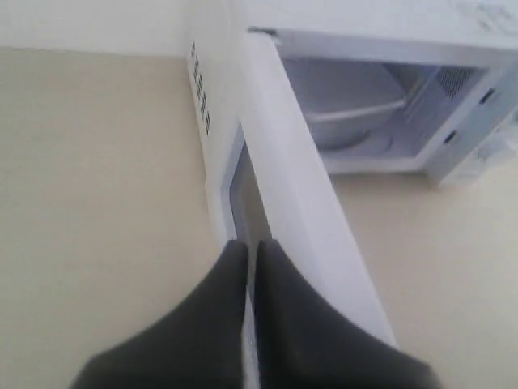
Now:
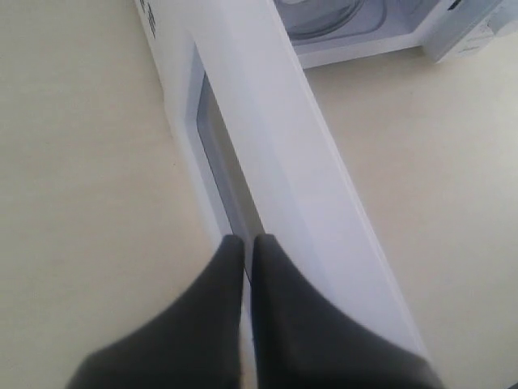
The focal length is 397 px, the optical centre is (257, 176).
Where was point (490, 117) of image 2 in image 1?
[489, 236]
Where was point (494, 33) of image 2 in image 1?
[484, 162]
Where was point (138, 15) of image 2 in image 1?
[196, 124]
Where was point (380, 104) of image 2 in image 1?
[388, 212]
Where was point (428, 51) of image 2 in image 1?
[430, 175]
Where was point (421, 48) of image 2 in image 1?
[425, 173]
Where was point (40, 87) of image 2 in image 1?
[112, 165]
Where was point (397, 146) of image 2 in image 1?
[403, 249]
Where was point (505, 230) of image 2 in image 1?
[508, 340]
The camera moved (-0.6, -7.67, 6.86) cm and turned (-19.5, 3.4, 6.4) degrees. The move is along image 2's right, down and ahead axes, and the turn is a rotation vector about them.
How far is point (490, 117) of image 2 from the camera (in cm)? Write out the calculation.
Match in image 1: (489, 236)
Lens distortion: small
Without the rotation = (489, 236) rotated by (19.5, -3.4, -6.4) degrees = (460, 75)
Shift in y = 75 − 117 = -42 px
Pixels from centre = 75 − 176 = -101 px
Depth = (focal length × move down − pixels from centre × move ahead) / shift = (397 × (-7.67) − (-101) × 6.86) / (-42) = (-3044.99 − (-692.86)) / (-42) = -2352.13 / (-42) = 56.0 cm
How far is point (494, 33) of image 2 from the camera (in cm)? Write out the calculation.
Match in image 1: (484, 162)
Lens distortion: small
Without the rotation = (484, 162) rotated by (19.5, -3.4, -6.4) degrees = (460, -4)
Shift in y = -4 − 33 = -37 px
Pixels from centre = -4 − 176 = -180 px
Depth = (focal length × move down − pixels from centre × move ahead) / shift = (397 × (-7.67) − (-180) × 6.86) / (-37) = (-3044.99 − (-1234.8)) / (-37) = -1810.19 / (-37) = 48.9 cm
